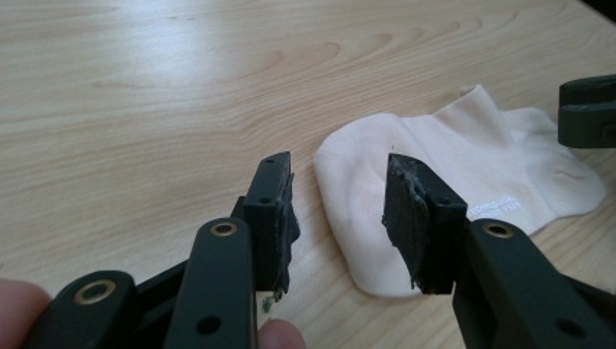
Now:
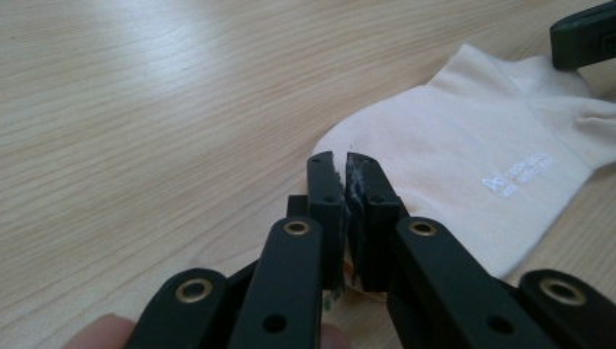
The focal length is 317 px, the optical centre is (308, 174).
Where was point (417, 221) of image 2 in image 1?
on the gripper
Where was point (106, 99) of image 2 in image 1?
out of view
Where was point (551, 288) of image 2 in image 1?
on the gripper
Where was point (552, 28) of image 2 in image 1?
moved
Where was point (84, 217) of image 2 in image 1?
out of view
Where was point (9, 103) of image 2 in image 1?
out of view
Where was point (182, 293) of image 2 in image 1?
on the gripper
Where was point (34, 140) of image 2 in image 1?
out of view
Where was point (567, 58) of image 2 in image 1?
moved
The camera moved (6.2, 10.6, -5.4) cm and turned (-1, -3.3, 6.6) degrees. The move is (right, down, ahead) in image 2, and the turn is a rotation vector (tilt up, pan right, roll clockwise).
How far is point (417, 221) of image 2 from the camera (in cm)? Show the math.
In image 1: it moves with the camera, so can't triangulate
Depth ~ 7.5 cm
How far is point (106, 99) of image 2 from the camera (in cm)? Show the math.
In image 1: out of view, so can't triangulate
Depth ~ 14.3 cm
